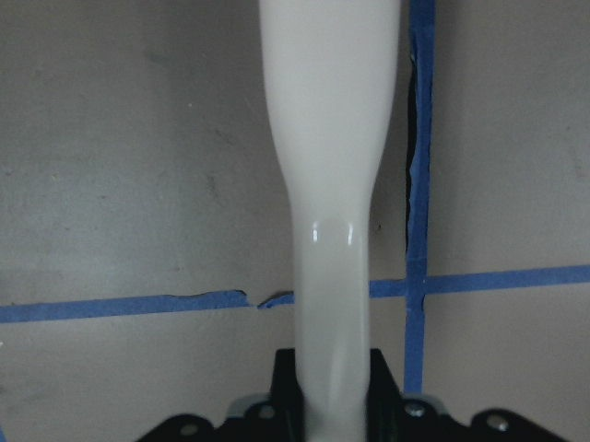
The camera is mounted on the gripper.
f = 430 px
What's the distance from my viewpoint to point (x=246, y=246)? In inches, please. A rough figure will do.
8 in
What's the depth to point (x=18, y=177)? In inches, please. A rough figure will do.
7 in
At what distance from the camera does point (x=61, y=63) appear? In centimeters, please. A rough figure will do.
17 cm
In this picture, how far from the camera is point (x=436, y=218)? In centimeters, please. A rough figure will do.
20 cm
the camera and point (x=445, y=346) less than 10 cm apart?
nope
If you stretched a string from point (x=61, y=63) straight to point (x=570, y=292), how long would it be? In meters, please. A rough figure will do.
0.26 m
